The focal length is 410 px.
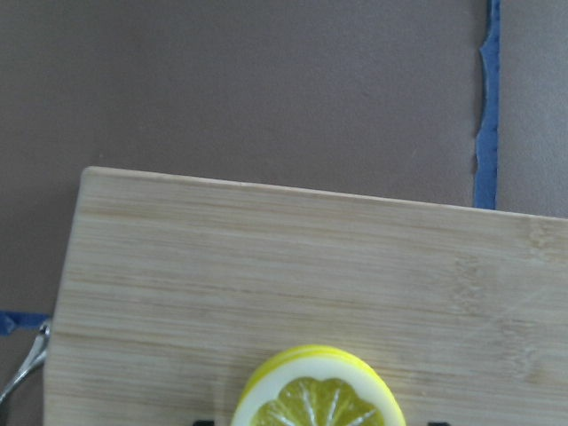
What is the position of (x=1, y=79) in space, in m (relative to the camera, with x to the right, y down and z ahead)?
(-0.130, -0.060, 0.187)

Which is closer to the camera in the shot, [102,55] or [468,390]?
[468,390]

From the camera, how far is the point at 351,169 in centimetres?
18.4

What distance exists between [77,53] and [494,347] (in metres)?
0.22

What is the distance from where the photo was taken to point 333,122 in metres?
0.19

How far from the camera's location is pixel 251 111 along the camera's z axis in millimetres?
187

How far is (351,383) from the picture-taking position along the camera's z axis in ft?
0.45

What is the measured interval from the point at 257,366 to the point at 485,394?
86 mm

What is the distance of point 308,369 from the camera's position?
0.14 metres

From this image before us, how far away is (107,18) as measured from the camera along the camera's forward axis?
19.2 centimetres

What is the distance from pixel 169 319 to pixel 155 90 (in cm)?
10.3

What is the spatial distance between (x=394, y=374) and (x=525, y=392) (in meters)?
0.05

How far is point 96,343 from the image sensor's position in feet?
0.50

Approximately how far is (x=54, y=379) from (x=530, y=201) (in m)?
0.21

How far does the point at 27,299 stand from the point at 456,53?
221 millimetres

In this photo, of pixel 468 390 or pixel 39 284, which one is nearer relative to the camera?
pixel 468 390

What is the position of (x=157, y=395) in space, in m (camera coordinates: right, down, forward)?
(-0.047, 0.068, 0.151)

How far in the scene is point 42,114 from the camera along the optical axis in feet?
0.61

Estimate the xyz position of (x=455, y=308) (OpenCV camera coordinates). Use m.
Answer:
(0.066, 0.037, 0.158)

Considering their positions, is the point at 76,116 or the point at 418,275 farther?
the point at 76,116

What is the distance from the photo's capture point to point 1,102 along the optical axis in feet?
0.61
